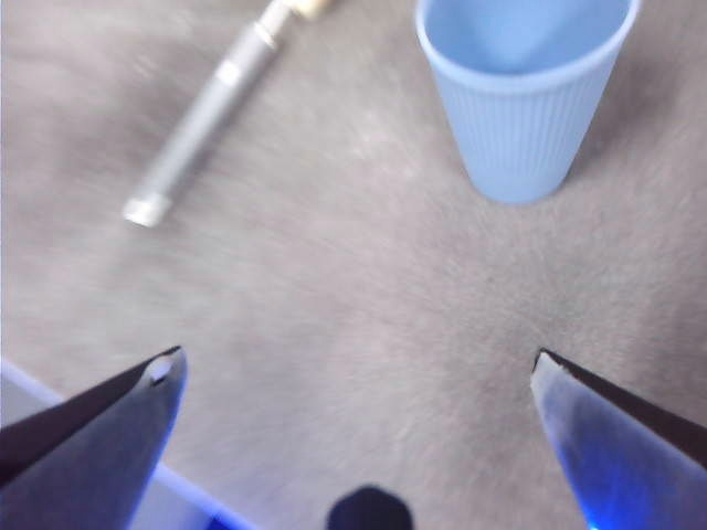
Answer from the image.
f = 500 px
Q: Looking at this image, would you say the grey handle seen at (249, 55) sits to the right of the gripper?
A: No
Q: Estimate from the photo: is the cup seen at (521, 66) within 10 centimetres of the gripper's fingertips in a straight line?
A: No
